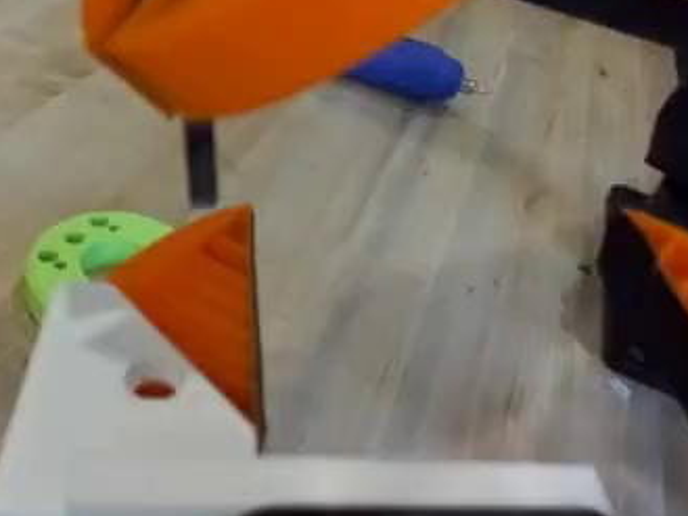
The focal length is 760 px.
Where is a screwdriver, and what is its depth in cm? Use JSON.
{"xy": [404, 72], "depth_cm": 61.7}
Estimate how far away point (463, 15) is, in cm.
83.3
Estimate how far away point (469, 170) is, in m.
0.558
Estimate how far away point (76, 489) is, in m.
0.085
